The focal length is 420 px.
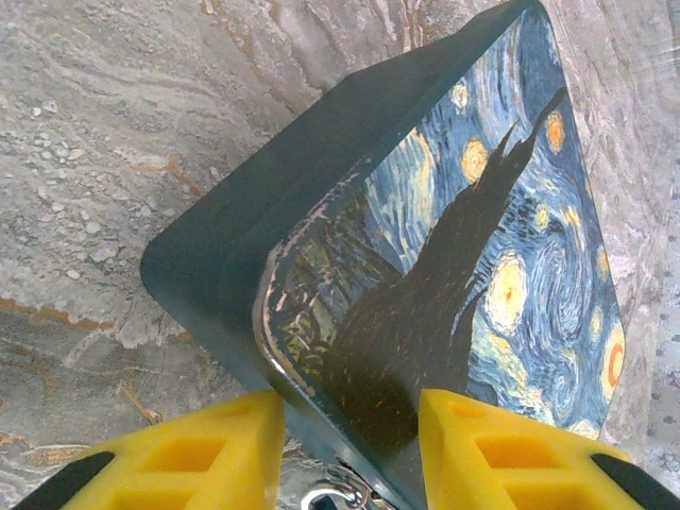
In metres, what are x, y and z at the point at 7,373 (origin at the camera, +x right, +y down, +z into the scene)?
(-0.085, 0.030, 0.104)

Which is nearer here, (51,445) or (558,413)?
(51,445)

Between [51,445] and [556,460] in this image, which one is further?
[51,445]

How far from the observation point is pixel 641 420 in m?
0.53

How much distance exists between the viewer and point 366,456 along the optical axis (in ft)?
0.28

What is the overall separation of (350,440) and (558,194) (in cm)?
10.4

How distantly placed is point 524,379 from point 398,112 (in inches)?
3.59

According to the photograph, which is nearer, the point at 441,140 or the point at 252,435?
the point at 252,435

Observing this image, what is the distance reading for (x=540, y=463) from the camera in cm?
6.7

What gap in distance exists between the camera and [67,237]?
0.11 m

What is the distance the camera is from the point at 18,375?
105 millimetres

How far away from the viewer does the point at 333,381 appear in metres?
0.08

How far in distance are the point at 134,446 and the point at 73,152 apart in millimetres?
83

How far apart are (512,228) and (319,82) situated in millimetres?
94

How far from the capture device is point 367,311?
0.272 ft

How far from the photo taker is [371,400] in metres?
0.08

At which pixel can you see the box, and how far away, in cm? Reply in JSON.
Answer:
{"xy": [457, 244], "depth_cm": 10.2}

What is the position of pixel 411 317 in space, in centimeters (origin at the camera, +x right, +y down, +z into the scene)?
(1.5, 1.4, 9.2)
